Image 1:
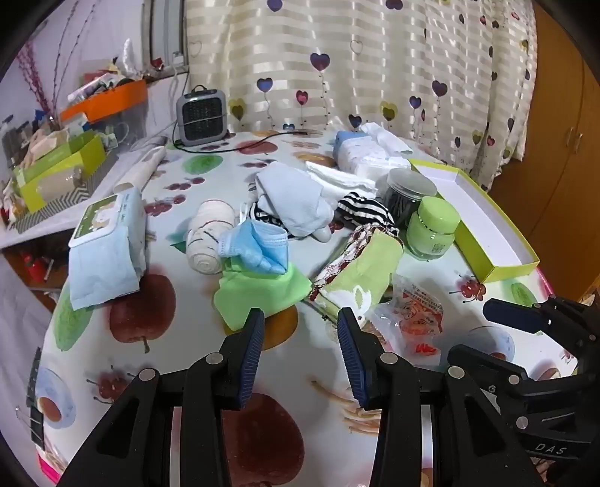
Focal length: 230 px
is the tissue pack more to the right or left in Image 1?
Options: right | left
left
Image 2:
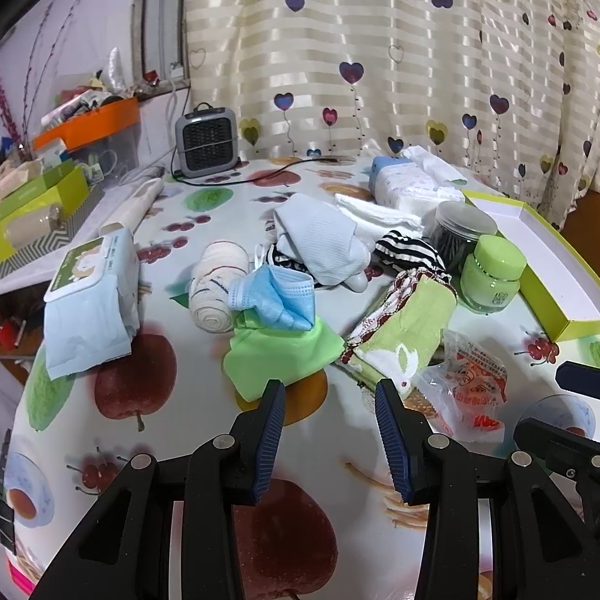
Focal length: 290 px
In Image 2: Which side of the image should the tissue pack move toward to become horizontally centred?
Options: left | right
left
